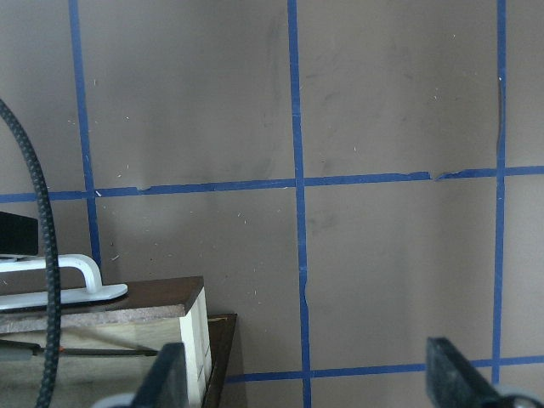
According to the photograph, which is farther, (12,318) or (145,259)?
(145,259)

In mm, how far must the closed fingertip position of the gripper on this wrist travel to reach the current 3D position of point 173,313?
165

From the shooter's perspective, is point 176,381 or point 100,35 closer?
point 176,381

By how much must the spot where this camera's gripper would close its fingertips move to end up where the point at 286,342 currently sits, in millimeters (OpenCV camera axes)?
(4, 110, 326)

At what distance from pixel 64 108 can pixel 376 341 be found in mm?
461

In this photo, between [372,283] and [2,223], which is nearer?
[2,223]

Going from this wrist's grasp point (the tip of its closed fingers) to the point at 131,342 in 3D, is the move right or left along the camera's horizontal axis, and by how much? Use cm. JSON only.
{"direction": "left", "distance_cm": 13.9}

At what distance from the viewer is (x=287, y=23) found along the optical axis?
440 millimetres

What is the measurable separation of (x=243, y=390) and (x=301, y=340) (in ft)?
0.318

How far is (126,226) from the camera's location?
18.28 inches

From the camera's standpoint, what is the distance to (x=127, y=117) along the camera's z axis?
44.9cm

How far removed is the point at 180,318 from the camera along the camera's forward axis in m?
0.307

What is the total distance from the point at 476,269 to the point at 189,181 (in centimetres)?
36.2

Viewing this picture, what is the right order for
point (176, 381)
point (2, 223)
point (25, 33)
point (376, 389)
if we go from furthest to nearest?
1. point (376, 389)
2. point (25, 33)
3. point (2, 223)
4. point (176, 381)

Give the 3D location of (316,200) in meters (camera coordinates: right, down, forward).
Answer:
(0.051, -0.006, 0.465)

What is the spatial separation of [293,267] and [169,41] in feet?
0.970

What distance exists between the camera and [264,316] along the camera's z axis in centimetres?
48.2

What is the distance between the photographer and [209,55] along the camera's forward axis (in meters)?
0.443

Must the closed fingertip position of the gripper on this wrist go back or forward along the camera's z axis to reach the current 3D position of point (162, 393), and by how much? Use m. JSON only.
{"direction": "back", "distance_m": 0.044}

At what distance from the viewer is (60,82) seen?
0.443 m

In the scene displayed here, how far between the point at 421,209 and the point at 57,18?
1.533ft

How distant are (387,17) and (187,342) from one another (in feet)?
1.300

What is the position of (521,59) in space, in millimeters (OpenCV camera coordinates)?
(285, -168, 450)

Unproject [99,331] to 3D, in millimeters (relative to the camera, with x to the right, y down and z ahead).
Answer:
(-153, 112, 349)

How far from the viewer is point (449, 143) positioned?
46.1 cm

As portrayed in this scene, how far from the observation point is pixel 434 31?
44.4 cm

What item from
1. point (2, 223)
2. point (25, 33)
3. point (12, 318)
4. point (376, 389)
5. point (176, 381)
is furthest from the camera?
point (376, 389)
